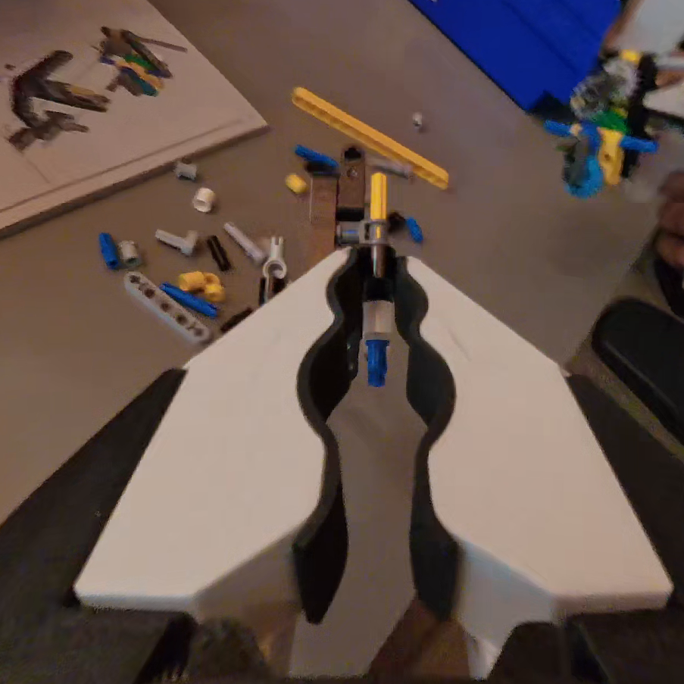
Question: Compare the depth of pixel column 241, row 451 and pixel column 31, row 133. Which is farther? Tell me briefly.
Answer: Pixel column 31, row 133, by depth.

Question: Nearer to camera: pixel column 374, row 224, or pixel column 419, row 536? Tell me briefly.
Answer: Pixel column 419, row 536 is closer to the camera.

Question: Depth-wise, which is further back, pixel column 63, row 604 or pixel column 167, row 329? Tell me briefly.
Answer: Pixel column 167, row 329 lies farther out.

